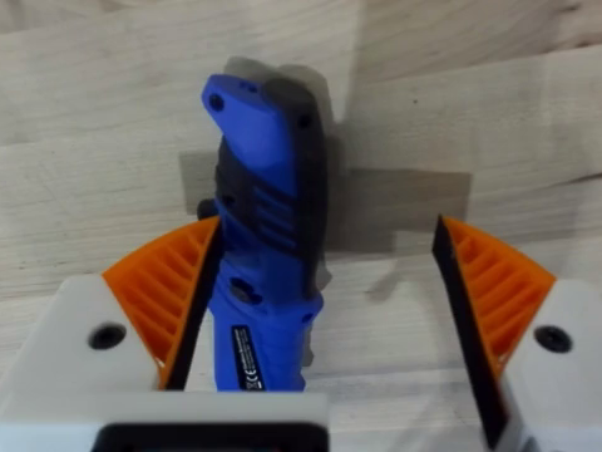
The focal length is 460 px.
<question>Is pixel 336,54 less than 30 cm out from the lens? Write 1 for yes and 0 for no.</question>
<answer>1</answer>
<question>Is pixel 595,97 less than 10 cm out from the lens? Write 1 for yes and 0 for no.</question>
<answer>0</answer>
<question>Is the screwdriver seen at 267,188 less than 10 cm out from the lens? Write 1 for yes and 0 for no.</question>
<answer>0</answer>
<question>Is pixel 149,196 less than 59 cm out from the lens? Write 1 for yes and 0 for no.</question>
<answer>1</answer>
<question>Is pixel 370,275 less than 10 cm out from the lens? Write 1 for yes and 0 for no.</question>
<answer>0</answer>
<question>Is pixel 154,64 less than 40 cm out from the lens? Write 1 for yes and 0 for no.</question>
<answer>1</answer>
